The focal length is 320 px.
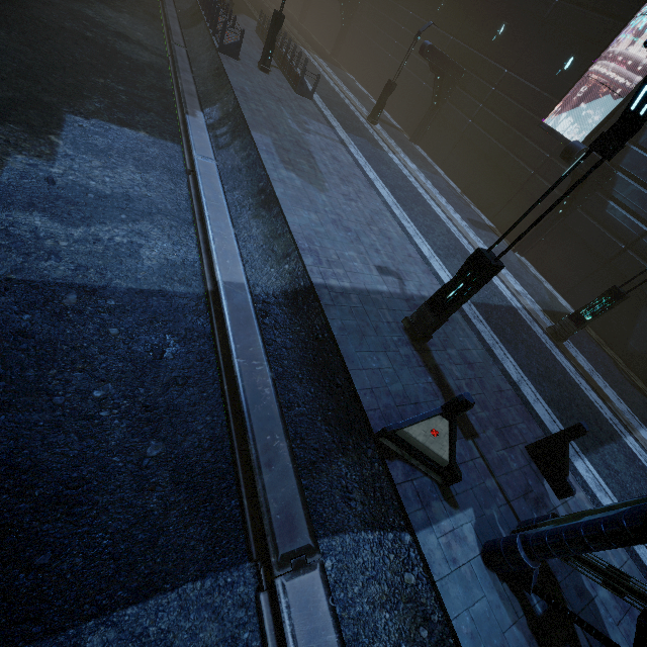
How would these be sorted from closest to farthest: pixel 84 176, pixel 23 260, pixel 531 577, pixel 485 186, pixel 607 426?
pixel 531 577 < pixel 23 260 < pixel 84 176 < pixel 607 426 < pixel 485 186

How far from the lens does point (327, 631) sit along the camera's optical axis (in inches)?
151

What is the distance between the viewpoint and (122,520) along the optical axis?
4188 millimetres

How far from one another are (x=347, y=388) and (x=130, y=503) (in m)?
3.70

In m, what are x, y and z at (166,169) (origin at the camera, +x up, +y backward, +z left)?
(4.53, -9.51, 4.62)

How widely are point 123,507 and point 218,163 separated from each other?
10284 mm

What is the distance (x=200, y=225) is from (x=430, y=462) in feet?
24.5

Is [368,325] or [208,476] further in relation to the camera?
[368,325]

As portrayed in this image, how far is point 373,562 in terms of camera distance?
4816mm

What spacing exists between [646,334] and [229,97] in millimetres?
19795

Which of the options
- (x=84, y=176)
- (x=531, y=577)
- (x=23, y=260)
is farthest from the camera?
(x=84, y=176)

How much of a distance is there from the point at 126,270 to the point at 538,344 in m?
12.3

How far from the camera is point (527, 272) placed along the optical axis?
15.9 metres

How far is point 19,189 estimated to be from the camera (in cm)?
670

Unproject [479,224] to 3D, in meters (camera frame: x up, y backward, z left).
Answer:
(5.34, -17.53, -8.46)

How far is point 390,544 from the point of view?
485 centimetres

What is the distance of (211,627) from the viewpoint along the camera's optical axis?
3.94m

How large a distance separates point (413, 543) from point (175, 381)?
458 centimetres

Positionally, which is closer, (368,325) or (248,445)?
(248,445)

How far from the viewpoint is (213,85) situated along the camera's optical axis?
14352 mm

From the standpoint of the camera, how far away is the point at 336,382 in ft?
20.5

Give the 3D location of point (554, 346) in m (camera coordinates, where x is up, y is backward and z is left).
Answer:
(-0.82, -11.63, -8.31)

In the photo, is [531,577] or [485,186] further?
[485,186]
